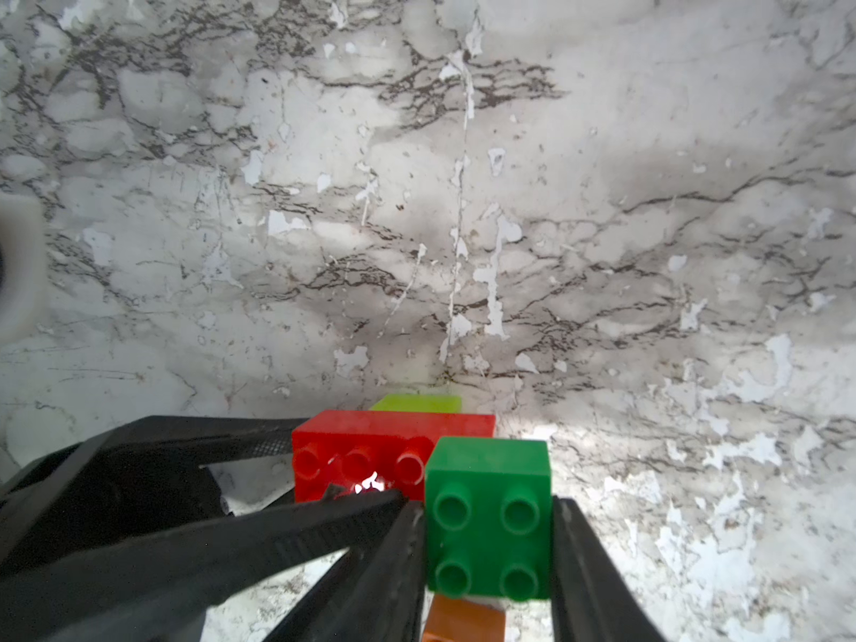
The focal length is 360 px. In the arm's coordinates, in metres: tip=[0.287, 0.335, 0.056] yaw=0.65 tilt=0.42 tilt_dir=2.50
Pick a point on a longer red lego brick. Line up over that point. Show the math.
Longer red lego brick: pixel (348, 444)
Spot straight below the gripper: (483, 524)
Offset right in the picture ≈ -0.043 m
Offset up in the picture ≈ 0.014 m
Picture right, in the arm's axes = (cos(yaw), sin(yaw)) = (cos(0.65), sin(0.65)) = (0.796, 0.605)
Picture up, in the arm's axes = (-sin(yaw), cos(yaw)) = (-0.605, 0.796)
Move = offset right × picture right + offset up × picture up = -0.043 × (0.796, 0.605) + 0.014 × (-0.605, 0.796) = (-0.043, -0.015) m
New position = tip + move = (0.287, 0.335) + (-0.043, -0.015) = (0.244, 0.320) m
Length of the move = √((-0.043)² + (-0.015)²) = 0.046 m
Already lined up (within 0.02 m)? 0.046 ≥ 0.02, so no
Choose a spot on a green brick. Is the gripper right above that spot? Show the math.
Green brick: pixel (487, 478)
Spot straight below the gripper: (483, 524)
Offset right in the picture ≈ 0.002 m
Offset up in the picture ≈ 0.017 m
Picture right, in the arm's axes = (cos(yaw), sin(yaw)) = (cos(0.65), sin(0.65)) = (0.796, 0.605)
Picture up, in the arm's axes = (-sin(yaw), cos(yaw)) = (-0.605, 0.796)
Move = offset right × picture right + offset up × picture up = 0.002 × (0.796, 0.605) + 0.017 × (-0.605, 0.796) = (-0.009, 0.015) m
New position = tip + move = (0.287, 0.335) + (-0.009, 0.015) = (0.278, 0.350) m
Length of the move = √((-0.009)² + 0.015²) = 0.017 m
Lined up (within 0.02 m)? 0.017 < 0.02, so yes
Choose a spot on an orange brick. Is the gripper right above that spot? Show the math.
Orange brick: pixel (462, 620)
Spot straight below the gripper: (483, 524)
Offset right in the picture ≈ -0.013 m
Offset up in the picture ≈ -0.064 m
Picture right, in the arm's axes = (cos(yaw), sin(yaw)) = (cos(0.65), sin(0.65)) = (0.796, 0.605)
Picture up, in the arm's axes = (-sin(yaw), cos(yaw)) = (-0.605, 0.796)
Move = offset right × picture right + offset up × picture up = -0.013 × (0.796, 0.605) + (-0.064) × (-0.605, 0.796) = (0.028, -0.059) m
New position = tip + move = (0.287, 0.335) + (0.028, -0.059) = (0.315, 0.276) m
Length of the move = √(0.028² + (-0.059)²) = 0.065 m
Lined up (within 0.02 m)? 0.065 ≥ 0.02, so no
